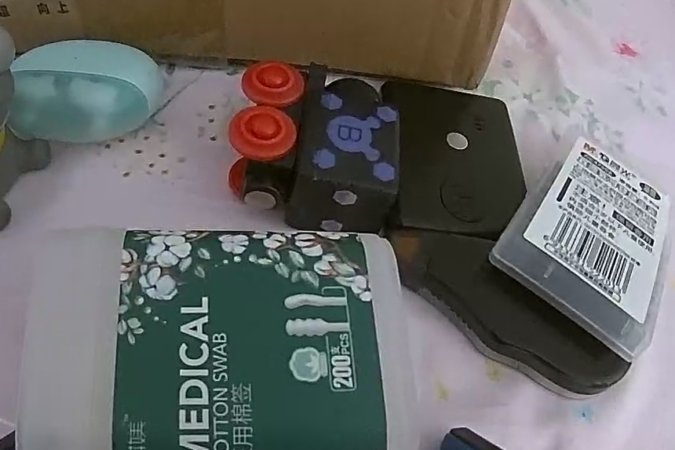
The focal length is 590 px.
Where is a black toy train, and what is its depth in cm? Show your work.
Location: (327, 155)
Endpoints: (230, 142), (399, 153)
Size in pixels = sqrt((399 - 230)**2 + (153 - 142)**2) = 169 px
Physical size ~ 4.8 cm
Depth = focal length * physical size / size in pixels = 590 * 4.8 / 169 = 16.8 cm
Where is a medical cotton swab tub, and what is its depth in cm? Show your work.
Location: (217, 368)
Endpoints: (20, 368), (410, 368)
Size in pixels = 410 - 20 = 390 px
Physical size ~ 8.0 cm
Depth = focal length * physical size / size in pixels = 590 * 8.0 / 390 = 12.1 cm
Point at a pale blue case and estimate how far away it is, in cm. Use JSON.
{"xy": [83, 101], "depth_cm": 17.4}
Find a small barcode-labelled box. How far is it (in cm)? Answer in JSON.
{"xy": [585, 243], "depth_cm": 15.3}
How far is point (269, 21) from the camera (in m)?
0.19
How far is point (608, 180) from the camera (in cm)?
17.5
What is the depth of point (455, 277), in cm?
16.1
